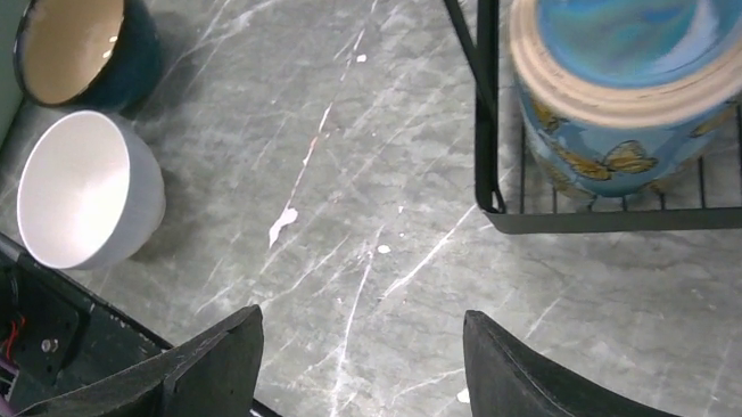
Prompt: If this photo were printed and then turned round through a full circle, which side would the blue mug at x=88, y=54 be on, right or left?
Response: Left.

Prompt: If a pan meant to centre the blue mug at x=88, y=54 went the right way but far too far, which edge of the view would the blue mug at x=88, y=54 drift toward, left or right?
Response: Right.

